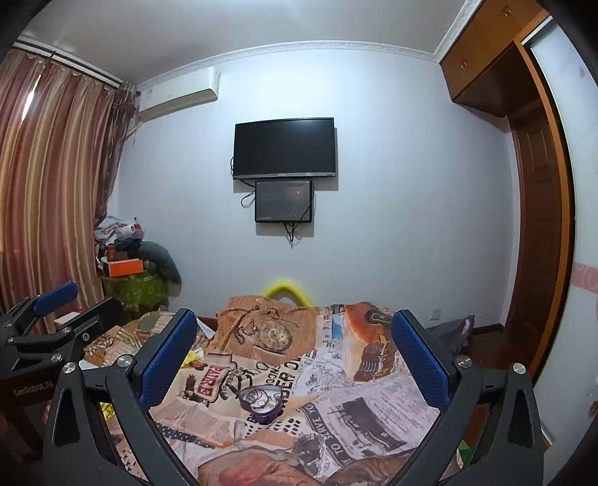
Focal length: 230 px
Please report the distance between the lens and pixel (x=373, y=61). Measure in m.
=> About 1.36 metres.
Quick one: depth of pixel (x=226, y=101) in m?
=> About 1.57 metres.
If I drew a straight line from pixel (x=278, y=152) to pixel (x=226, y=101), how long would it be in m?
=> About 0.71 metres.
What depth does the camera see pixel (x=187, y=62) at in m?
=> About 1.50 metres.
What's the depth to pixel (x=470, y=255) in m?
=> About 1.43 metres.
